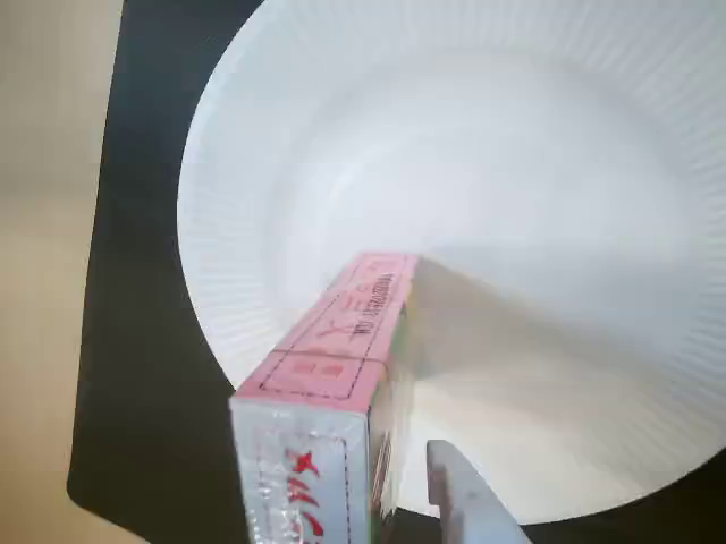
> How much farther off is pixel (284,304) than pixel (602,168)?
About 36mm.
> How much farther off is pixel (102,407) than pixel (155,127)?
About 52mm.
> How much farther off is pixel (137,210) than pixel (410,253)?
About 29mm.
> Depth estimate for pixel (573,181), please.
It's roughly 141mm from the lens.
> What distance is there between pixel (102,407) and pixel (284,304)?
118mm
> Now find how far pixel (155,127) is from pixel (137,210).
I'd say 30mm.
> What's the length of the vector from pixel (602,168) to pixel (573,181)?
They're about 8mm apart.
